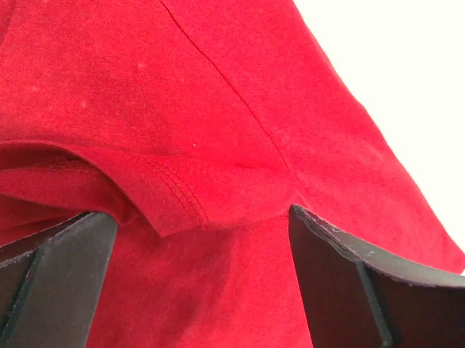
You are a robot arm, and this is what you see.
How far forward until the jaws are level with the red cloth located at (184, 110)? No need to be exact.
6 centimeters.
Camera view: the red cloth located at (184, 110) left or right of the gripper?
Left.
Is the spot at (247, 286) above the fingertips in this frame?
No.
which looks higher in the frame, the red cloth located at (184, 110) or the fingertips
The red cloth located at (184, 110).
